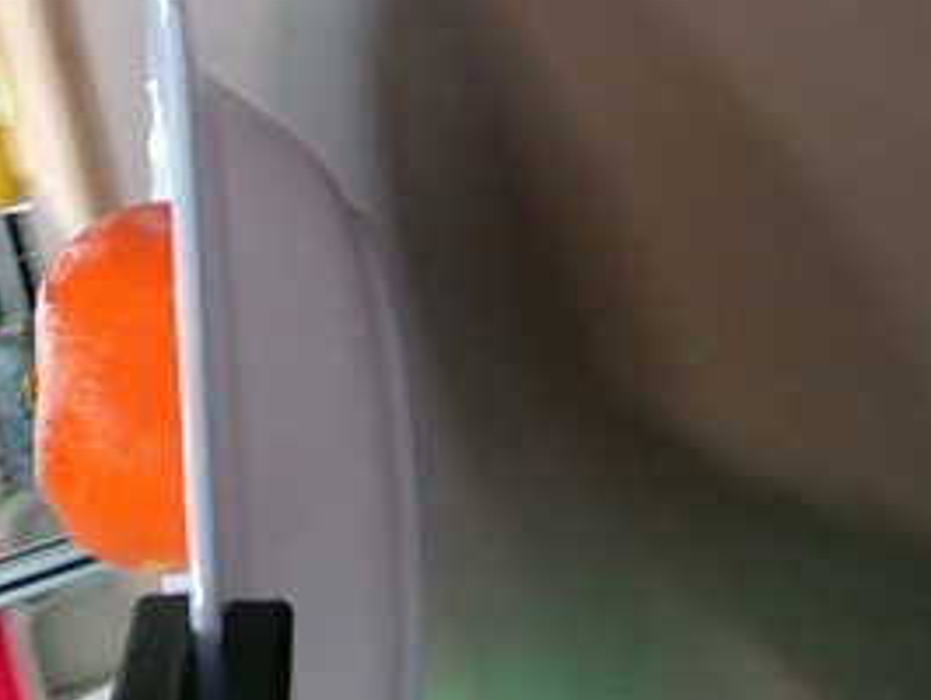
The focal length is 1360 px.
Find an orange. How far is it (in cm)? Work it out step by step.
Position in the image: (106, 362)
Edges: (97, 220), (114, 560)
Span in the image = sqrt((114 - 97)**2 + (560 - 220)**2) = 340 px
Physical span ~ 5.9 cm
Depth = focal length * physical span / span in the image = 1360 * 5.9 / 340 = 23.6 cm
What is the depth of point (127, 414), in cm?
21.9
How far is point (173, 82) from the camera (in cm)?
20.9
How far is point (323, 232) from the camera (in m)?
0.21
